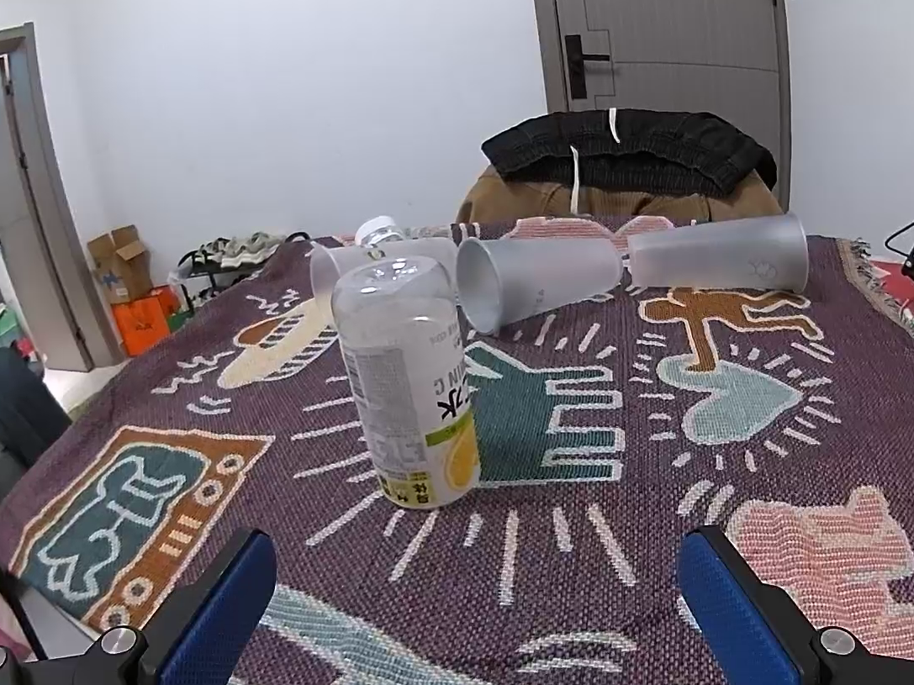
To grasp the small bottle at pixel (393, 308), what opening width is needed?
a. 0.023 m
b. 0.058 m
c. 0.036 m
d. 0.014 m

b

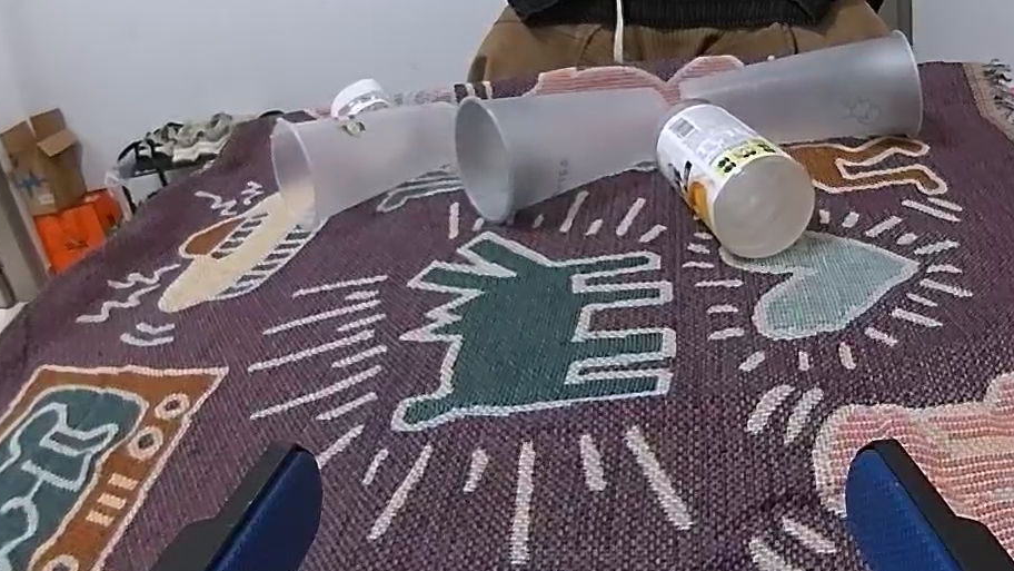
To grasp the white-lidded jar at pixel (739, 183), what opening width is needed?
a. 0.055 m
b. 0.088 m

a

